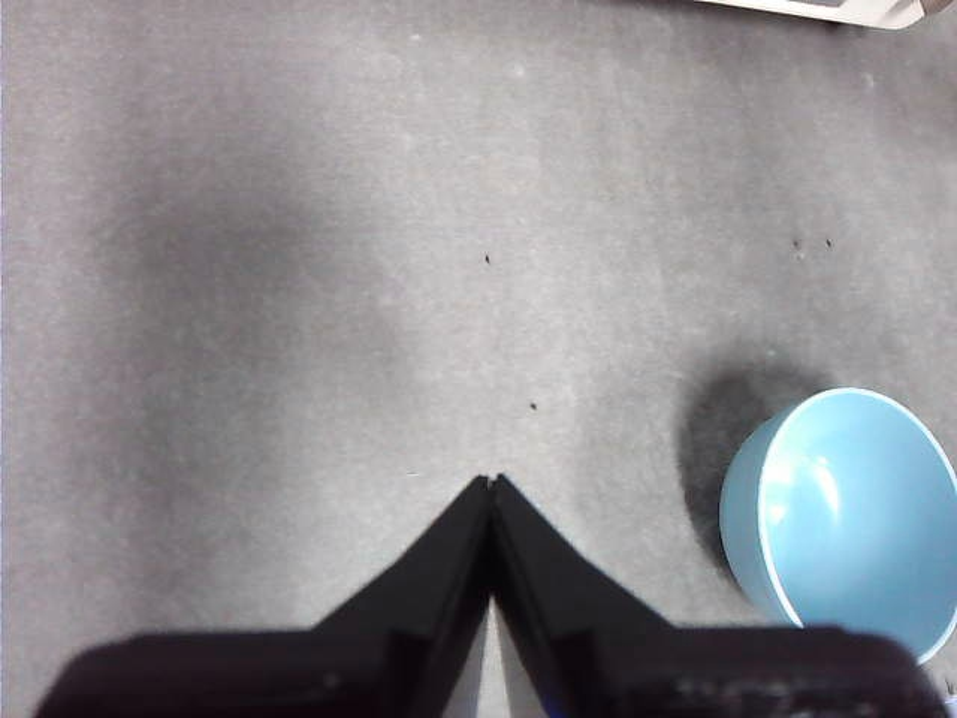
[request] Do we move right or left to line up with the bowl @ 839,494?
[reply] right
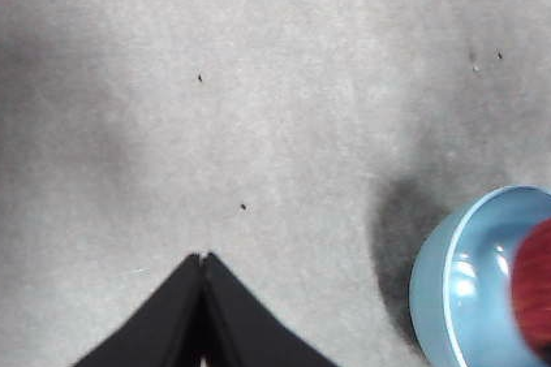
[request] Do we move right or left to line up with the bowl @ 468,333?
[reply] right
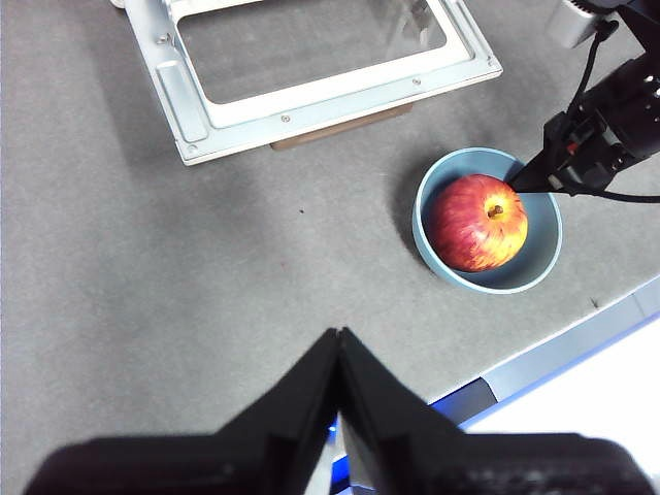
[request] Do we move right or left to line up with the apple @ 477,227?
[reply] right
